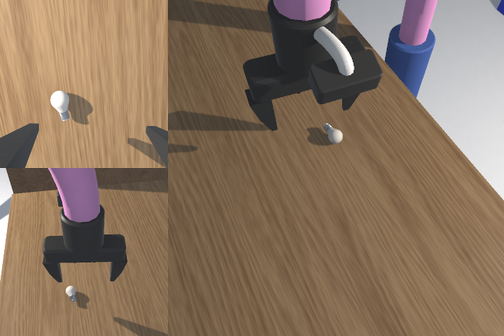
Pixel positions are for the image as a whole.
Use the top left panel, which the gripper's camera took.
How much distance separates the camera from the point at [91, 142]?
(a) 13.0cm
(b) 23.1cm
(b)
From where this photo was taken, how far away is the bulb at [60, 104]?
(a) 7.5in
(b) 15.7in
(a)
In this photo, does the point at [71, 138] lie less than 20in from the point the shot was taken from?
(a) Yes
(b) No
(a)
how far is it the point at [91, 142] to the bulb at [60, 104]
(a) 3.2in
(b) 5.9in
(a)
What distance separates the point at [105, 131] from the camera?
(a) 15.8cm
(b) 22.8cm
(b)
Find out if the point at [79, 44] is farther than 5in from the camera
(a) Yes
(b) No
(a)
